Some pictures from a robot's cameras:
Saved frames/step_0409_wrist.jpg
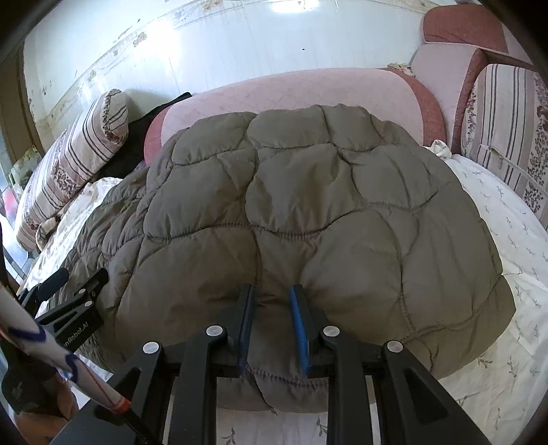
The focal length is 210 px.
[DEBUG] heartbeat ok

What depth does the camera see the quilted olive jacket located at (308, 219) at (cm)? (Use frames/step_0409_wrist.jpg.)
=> 14.9 cm.
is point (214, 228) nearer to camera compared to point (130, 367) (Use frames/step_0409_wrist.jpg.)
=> Nope.
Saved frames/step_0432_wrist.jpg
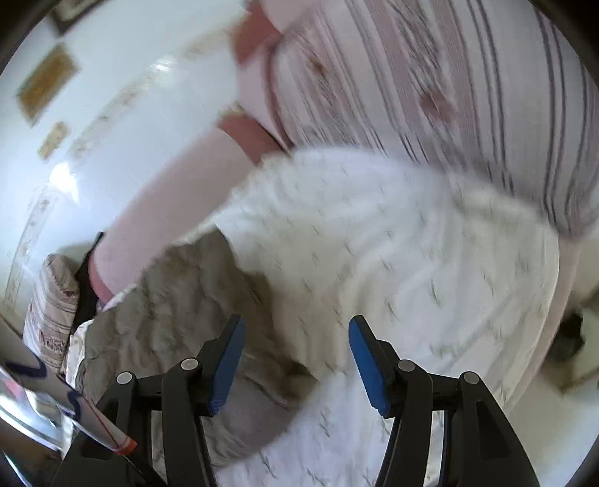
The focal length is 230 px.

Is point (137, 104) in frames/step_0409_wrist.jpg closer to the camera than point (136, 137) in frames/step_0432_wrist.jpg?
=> Yep.
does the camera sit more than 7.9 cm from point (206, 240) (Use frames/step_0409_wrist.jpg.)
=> Yep.
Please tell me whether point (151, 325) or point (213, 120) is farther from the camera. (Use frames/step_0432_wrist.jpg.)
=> Point (213, 120).
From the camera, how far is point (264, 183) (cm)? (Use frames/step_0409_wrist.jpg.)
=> 17.4 cm.
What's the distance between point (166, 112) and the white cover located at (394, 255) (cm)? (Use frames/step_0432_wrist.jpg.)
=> 94.5 cm.
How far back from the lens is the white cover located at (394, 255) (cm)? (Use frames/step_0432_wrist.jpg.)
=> 25.1 cm.
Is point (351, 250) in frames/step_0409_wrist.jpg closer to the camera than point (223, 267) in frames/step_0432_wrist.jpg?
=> Yep.
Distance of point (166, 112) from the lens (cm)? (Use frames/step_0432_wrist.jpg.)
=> 70.5 cm.
